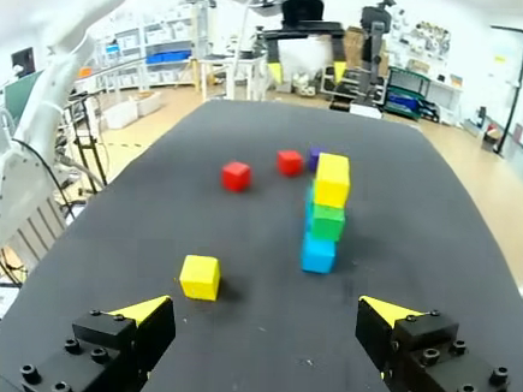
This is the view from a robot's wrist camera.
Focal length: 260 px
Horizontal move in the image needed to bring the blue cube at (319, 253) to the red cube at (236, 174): left.
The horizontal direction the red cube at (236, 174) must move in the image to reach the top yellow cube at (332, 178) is right.
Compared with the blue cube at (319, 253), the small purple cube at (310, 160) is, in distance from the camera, farther.
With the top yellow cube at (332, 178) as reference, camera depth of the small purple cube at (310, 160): farther.
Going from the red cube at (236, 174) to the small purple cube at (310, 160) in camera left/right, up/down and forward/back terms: 0.12 m right, 0.04 m up and 0.08 m forward.
